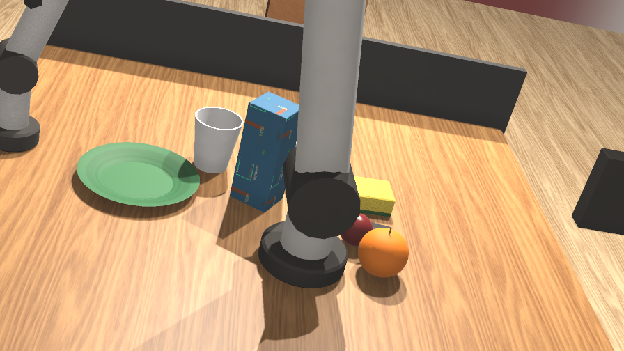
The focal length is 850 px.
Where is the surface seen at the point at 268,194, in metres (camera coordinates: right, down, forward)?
(-0.074, 0.033, 1.444)

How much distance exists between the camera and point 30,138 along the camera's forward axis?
1.455 meters

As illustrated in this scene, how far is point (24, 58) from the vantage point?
137.3cm

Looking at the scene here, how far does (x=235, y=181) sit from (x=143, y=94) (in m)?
0.399

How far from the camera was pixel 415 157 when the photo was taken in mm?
1776

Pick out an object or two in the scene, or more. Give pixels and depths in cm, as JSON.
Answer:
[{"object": "cup", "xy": [215, 140], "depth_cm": 149.2}, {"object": "plate", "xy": [138, 174], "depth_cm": 147.1}, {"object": "box", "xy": [264, 151], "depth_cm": 141.5}]

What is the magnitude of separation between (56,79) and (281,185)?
1.852 feet

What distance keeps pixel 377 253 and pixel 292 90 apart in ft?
2.284

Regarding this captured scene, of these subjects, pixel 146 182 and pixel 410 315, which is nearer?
pixel 410 315

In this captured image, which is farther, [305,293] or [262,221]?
[262,221]

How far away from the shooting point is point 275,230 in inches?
53.53

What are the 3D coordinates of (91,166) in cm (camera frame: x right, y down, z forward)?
(-37.7, -1.6, 144.5)

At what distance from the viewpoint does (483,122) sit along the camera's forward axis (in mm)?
1996

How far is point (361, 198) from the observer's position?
1.516m

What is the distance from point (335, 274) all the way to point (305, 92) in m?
0.302

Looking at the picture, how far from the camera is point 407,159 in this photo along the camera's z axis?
1.762 metres

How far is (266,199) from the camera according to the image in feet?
4.755

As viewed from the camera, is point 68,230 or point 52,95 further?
point 52,95
